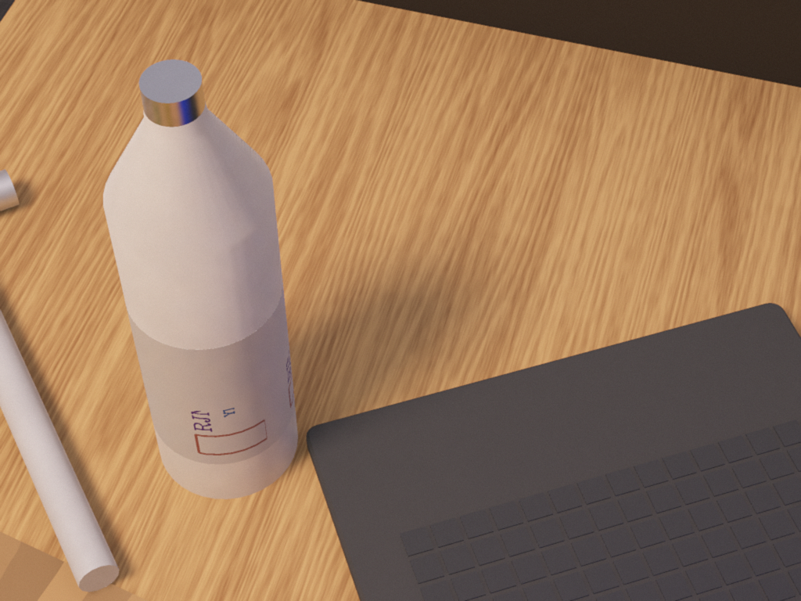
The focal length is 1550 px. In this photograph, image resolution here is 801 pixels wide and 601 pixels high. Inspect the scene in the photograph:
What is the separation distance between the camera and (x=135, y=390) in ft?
3.30

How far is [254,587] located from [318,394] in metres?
0.14

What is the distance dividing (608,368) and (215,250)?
1.079ft

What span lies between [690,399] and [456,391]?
149mm

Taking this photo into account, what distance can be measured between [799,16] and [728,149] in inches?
4.29

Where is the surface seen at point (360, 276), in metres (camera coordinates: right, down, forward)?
(-0.027, -0.016, 1.065)

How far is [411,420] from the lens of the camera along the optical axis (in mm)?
977

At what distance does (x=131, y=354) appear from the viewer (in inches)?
40.33

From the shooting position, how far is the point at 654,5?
116.1cm

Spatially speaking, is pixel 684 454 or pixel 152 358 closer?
pixel 152 358

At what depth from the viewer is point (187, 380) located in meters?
0.86

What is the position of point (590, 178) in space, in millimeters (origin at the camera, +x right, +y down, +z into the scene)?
(138, -89, 1122)

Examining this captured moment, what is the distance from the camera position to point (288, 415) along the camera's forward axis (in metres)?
0.94

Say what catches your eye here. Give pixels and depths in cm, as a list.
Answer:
- bottle (203, 290): 79.5 cm

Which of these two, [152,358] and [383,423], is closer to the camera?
[152,358]

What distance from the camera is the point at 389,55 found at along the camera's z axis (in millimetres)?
1203

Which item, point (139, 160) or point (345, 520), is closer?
point (139, 160)

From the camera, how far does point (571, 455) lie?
96.0 centimetres
